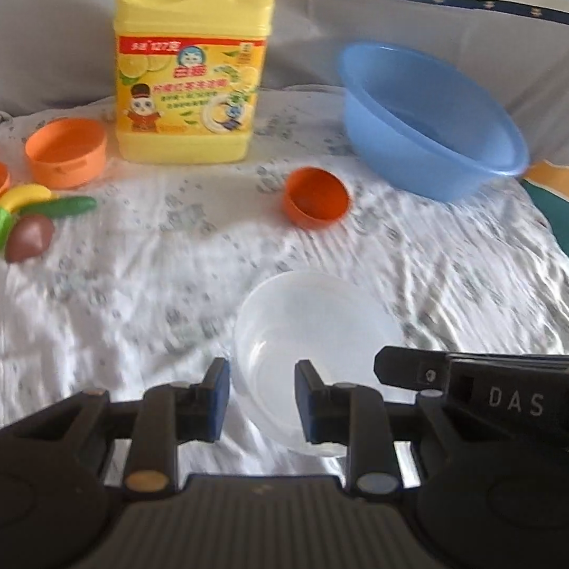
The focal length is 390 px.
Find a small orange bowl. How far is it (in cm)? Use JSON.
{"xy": [317, 199], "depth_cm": 39.0}
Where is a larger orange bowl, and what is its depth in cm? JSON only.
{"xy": [65, 152], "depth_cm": 39.4}
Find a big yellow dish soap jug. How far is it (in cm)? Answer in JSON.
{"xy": [191, 49], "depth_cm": 31.8}
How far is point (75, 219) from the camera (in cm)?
34.3
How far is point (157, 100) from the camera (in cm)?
35.3
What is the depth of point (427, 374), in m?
0.15
